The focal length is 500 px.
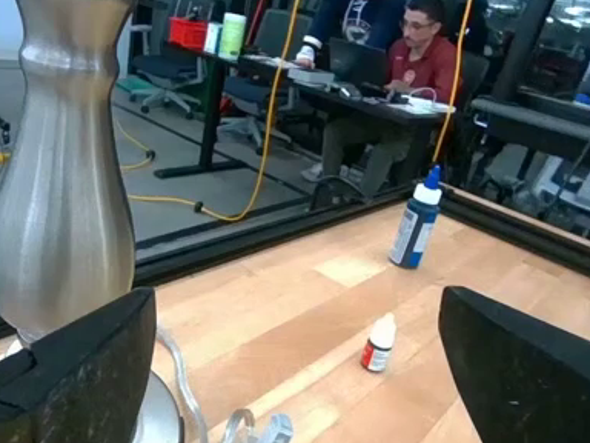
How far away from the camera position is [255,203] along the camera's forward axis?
2695 mm

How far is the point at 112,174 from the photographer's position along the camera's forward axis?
6.74 inches

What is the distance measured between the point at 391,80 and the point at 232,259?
2027 mm

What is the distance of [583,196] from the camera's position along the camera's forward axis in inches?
96.06

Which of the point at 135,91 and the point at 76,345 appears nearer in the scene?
the point at 76,345

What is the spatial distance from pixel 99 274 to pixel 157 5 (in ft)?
14.490

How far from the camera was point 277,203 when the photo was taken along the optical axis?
109.00 inches

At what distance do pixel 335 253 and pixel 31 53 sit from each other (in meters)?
0.455

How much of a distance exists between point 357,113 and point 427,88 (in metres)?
0.336

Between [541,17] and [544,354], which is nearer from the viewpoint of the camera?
[544,354]

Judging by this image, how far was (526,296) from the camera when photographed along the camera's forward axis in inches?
23.31

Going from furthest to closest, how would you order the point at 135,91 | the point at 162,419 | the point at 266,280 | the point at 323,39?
1. the point at 135,91
2. the point at 323,39
3. the point at 266,280
4. the point at 162,419

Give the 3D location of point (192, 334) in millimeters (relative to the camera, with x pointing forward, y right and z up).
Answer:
(379, -80, -87)

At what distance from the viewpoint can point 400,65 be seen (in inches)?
91.00

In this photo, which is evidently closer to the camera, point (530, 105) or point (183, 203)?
point (530, 105)

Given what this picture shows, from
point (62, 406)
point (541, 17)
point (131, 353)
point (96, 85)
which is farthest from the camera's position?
point (541, 17)

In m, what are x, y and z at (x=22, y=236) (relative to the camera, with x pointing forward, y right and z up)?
(0.157, -0.090, -0.005)

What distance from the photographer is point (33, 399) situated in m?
0.059

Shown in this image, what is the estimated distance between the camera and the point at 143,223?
2233 millimetres

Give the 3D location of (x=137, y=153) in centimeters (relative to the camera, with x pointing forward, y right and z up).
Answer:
(302.0, -98.1, 42.3)

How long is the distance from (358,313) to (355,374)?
9.1 cm

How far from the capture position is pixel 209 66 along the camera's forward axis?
8.959 ft

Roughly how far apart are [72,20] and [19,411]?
12.4cm
